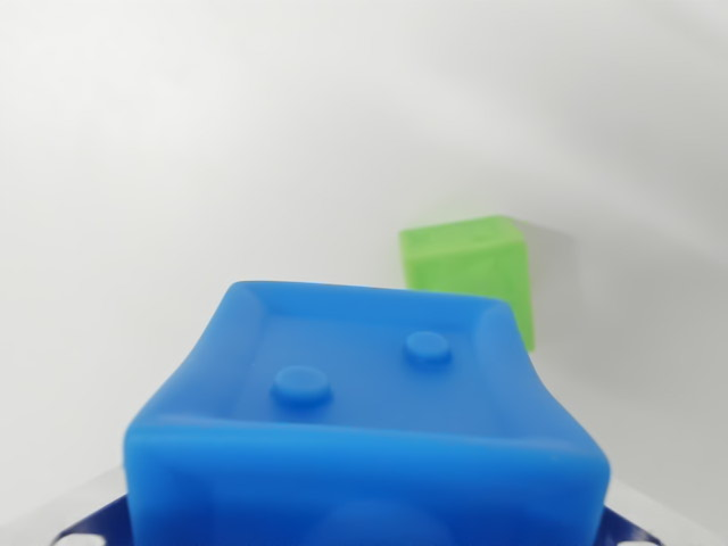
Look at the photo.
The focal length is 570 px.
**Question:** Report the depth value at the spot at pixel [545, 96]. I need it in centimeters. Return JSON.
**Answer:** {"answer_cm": 27.9}

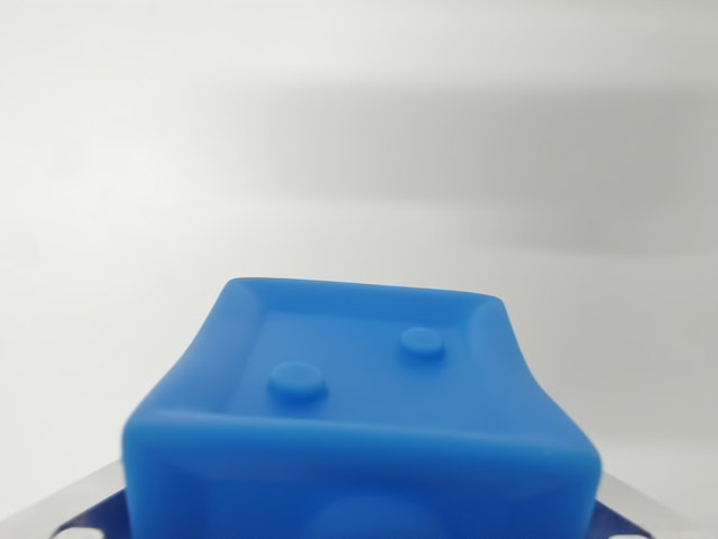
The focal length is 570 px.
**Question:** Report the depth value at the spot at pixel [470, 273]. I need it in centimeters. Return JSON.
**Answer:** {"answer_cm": 26.8}

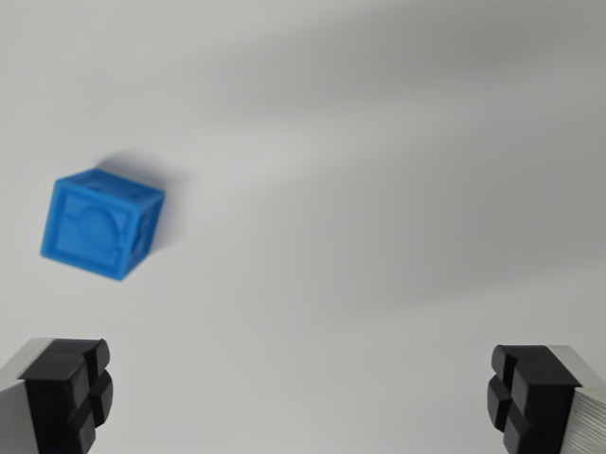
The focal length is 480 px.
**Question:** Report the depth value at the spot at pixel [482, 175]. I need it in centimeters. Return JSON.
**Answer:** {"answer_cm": 34.6}

